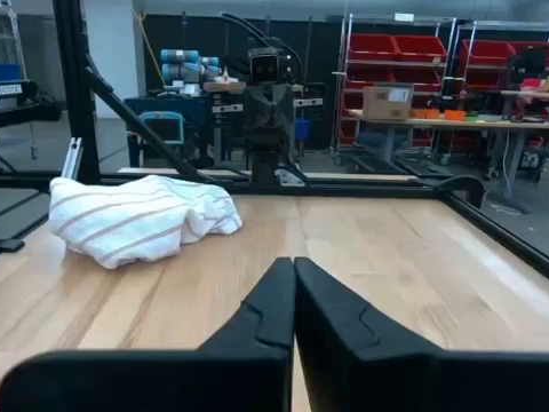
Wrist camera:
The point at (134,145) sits 9 ft from the camera.
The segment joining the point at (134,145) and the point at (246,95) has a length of 8 ft.
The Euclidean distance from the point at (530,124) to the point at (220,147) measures 8 ft.
